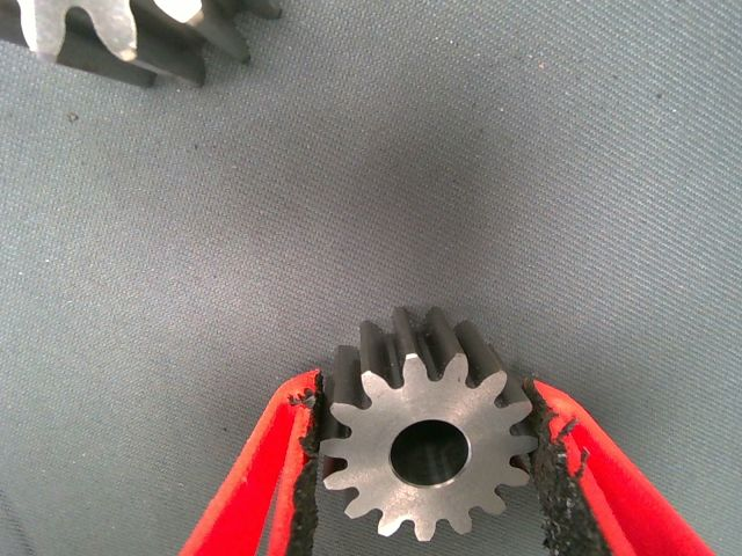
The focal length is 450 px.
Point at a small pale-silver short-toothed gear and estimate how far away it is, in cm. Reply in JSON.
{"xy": [426, 405], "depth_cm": 7.9}
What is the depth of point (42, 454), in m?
0.108
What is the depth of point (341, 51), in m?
0.086
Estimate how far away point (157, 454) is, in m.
0.110
